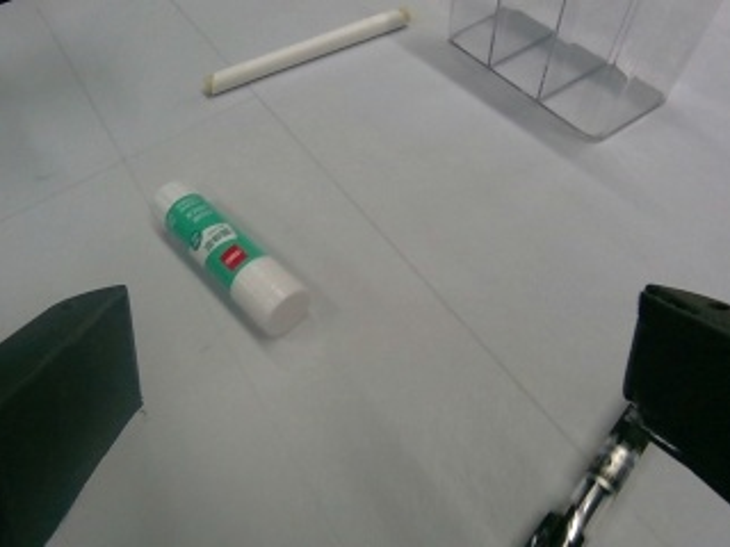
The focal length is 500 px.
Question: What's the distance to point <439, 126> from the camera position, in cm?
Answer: 29.0 cm.

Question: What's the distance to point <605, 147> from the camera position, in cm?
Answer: 27.4 cm.

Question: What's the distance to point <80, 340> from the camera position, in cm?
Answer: 6.9 cm.

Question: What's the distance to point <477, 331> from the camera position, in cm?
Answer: 22.0 cm.

